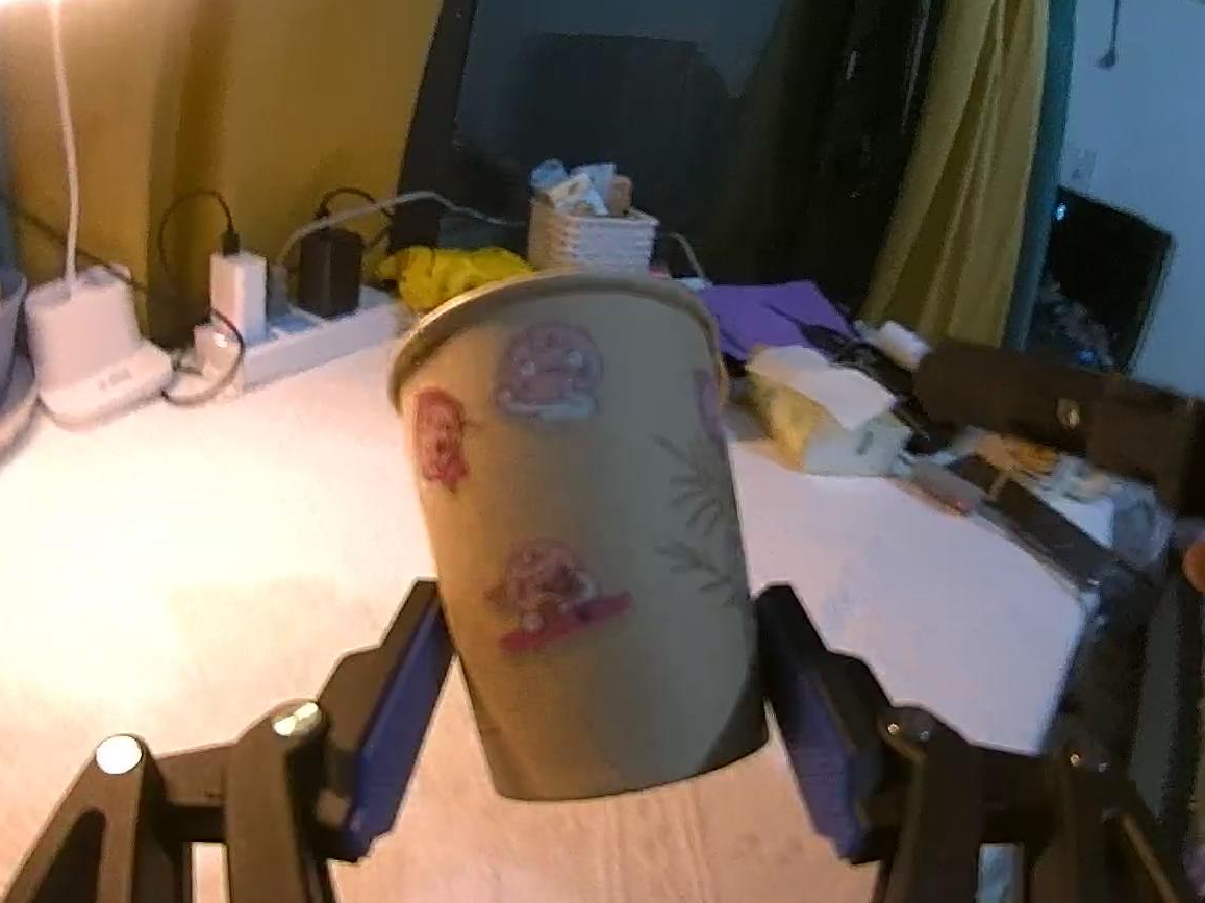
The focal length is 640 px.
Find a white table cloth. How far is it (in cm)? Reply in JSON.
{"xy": [160, 575], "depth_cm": 24.0}
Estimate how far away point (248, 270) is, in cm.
39.1
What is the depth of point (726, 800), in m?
0.21
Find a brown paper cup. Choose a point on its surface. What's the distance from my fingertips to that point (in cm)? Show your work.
Where the fingertips would meet: at (598, 605), depth: about 13.1 cm
Brown paper cup: at (559, 401), depth: about 9.9 cm
Forward = object depth - fingertip depth = 9.9 - 13.1 = -3.2 cm
Right of the fingertips: about -0.6 cm
Down from the fingertips: about -4.1 cm
Total distance = sqrt(forward^2 + right^2 + down^2) = sqrt((-3.2)^2 + (-0.6)^2 + (-4.1)^2) = 5.2 cm
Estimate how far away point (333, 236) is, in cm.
45.1
